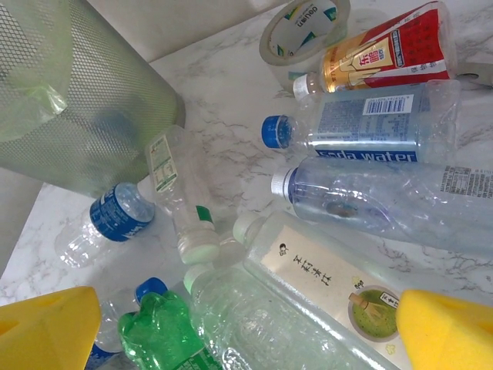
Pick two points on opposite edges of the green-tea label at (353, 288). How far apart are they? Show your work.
Physical size ≈ 3.2 cm
Opposite edges: (333, 317), (365, 273)
Size in pixels = √((365 − 333)² + (317 − 273)²) = 54 px
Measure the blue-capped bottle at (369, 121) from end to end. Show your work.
Physical size ≈ 15.6 cm
Opposite edges: (264, 121), (454, 121)
Size in pixels = 454 − 264 = 190 px
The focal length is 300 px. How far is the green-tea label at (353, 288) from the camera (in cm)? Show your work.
Depth = focal length × physical size / size in pixels = 300 × 3.2 / 54 = 17.8 cm
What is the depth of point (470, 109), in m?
0.239
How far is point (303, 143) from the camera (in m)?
0.258
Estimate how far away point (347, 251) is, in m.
0.192
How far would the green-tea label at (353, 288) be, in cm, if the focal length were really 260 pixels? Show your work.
Depth = focal length × physical size / size in pixels = 260 × 3.2 / 54 = 15.4 cm
